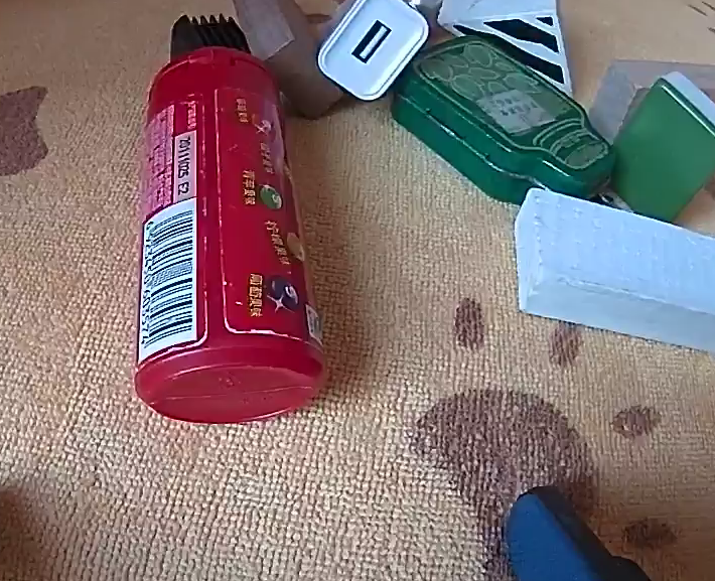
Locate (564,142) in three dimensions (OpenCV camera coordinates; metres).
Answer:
(0.058, -0.040, 0.162)

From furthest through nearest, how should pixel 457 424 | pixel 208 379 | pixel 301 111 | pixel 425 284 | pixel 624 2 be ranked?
pixel 624 2
pixel 301 111
pixel 425 284
pixel 457 424
pixel 208 379

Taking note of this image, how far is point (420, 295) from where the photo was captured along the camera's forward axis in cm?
14.6

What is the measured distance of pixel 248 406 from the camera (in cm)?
11.3

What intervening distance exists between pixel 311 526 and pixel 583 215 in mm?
99

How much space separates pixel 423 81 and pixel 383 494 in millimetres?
112

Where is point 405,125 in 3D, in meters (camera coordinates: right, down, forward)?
(0.015, -0.048, 0.178)

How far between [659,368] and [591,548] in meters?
0.07

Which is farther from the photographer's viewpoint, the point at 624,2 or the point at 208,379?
the point at 624,2

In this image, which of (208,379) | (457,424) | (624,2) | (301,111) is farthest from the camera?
(624,2)

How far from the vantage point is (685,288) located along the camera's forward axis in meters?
0.14

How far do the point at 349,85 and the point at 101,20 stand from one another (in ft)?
0.36

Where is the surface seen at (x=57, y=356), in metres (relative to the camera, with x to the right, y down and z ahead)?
(-0.063, 0.014, 0.120)

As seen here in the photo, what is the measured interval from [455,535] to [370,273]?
0.06m

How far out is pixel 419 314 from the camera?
5.59 inches

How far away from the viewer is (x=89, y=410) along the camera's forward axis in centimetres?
11.5

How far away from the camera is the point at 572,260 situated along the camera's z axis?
0.462 ft

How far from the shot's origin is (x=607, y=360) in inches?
5.63

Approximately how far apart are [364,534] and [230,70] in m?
0.11

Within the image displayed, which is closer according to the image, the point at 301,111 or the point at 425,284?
the point at 425,284

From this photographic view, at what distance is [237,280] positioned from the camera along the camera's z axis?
0.11 metres

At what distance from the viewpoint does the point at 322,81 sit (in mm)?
168

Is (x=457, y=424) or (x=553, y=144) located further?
(x=553, y=144)
